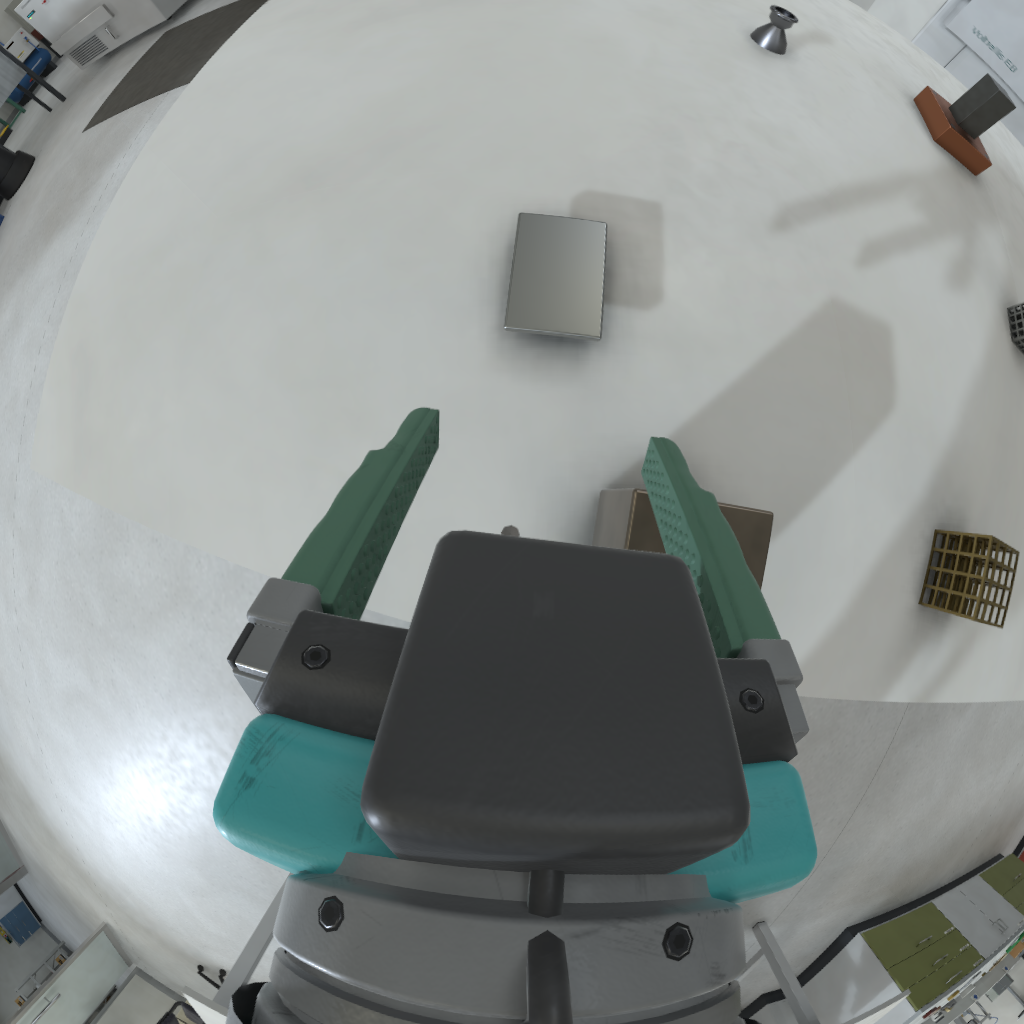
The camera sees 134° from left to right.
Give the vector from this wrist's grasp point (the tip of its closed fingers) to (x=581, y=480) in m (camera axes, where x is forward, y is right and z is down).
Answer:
(0.105, 0.031, 0.008)

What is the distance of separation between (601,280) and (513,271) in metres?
0.055

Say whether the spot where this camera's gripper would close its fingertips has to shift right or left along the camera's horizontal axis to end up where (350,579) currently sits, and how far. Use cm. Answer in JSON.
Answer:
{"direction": "left", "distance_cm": 4.7}

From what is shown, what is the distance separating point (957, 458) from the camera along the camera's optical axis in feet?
0.856

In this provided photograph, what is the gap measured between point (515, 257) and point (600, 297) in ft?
0.196

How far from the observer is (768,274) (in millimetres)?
261

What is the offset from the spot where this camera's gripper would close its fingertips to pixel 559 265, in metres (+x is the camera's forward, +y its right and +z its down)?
(0.078, 0.018, -0.127)

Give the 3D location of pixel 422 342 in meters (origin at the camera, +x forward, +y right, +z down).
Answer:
(0.269, -0.059, -0.112)

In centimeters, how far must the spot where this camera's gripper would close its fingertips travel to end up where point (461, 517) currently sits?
12.0

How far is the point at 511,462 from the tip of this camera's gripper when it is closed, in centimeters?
10.6

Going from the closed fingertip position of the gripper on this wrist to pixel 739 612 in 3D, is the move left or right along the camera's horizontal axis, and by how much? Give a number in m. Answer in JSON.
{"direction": "right", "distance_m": 0.038}

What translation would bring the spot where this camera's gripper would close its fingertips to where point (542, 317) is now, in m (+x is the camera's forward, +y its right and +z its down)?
(0.080, 0.006, -0.090)

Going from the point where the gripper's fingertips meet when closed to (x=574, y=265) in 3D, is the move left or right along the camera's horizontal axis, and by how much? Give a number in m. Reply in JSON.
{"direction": "right", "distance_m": 0.027}

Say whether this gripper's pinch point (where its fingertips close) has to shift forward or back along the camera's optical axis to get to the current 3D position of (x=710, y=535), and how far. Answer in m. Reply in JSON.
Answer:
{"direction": "back", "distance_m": 0.057}

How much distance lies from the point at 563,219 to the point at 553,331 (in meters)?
0.085

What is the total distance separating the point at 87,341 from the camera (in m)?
0.275

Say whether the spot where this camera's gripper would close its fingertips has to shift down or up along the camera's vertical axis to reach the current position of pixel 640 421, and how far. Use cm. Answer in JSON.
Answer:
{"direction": "up", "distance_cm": 3.1}

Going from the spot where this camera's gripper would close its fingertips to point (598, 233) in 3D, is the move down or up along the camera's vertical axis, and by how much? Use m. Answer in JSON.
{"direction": "up", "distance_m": 0.155}

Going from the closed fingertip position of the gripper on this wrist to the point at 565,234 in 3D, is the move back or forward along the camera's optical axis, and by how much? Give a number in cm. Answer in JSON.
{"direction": "forward", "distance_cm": 7.6}

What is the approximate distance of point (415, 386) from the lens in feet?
0.889
